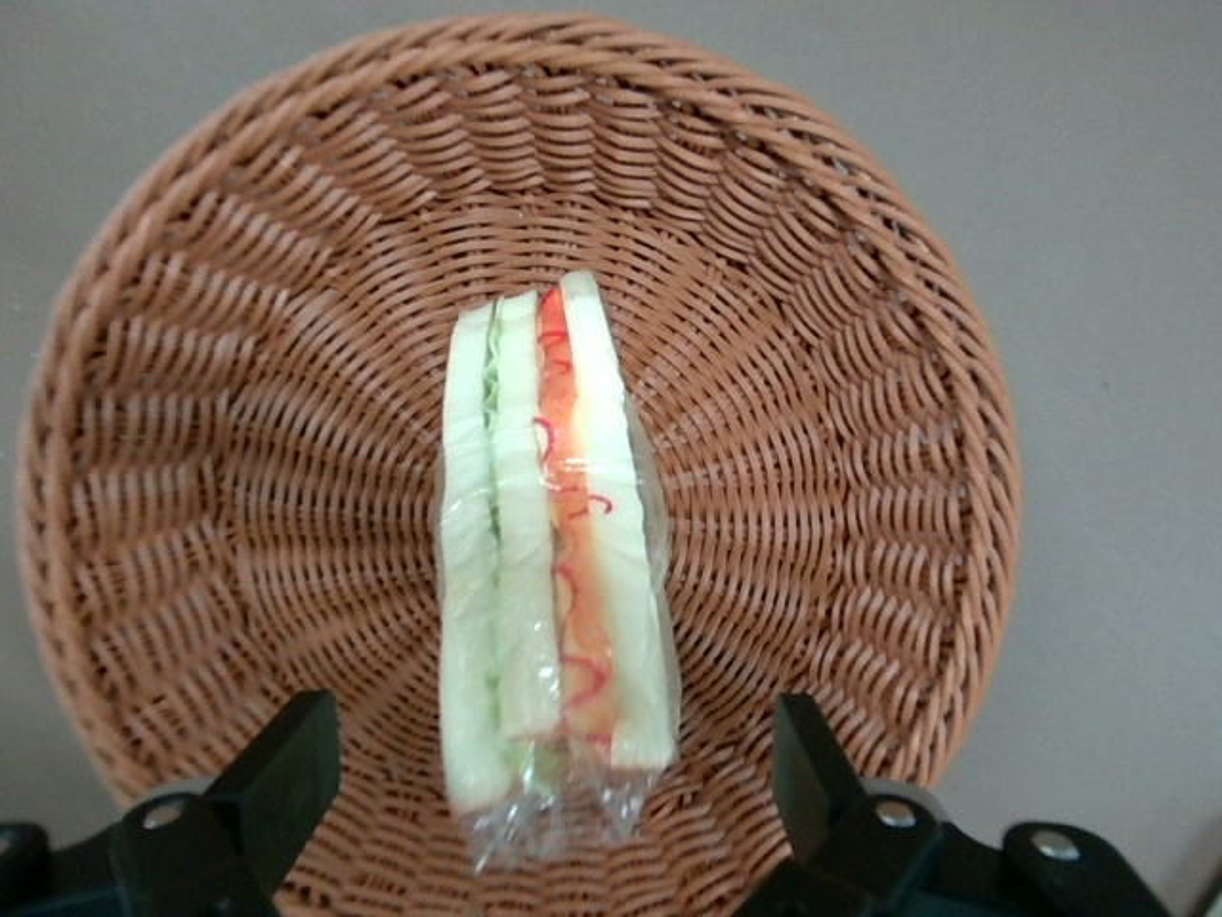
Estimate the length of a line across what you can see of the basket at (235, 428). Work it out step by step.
True size ≈ 28.7 cm
Edges: (21, 466), (1016, 466)
Size in pixels = 1016 − 21 = 995 px
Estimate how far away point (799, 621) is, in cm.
26.2
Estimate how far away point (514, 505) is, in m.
0.17
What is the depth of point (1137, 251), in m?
0.27
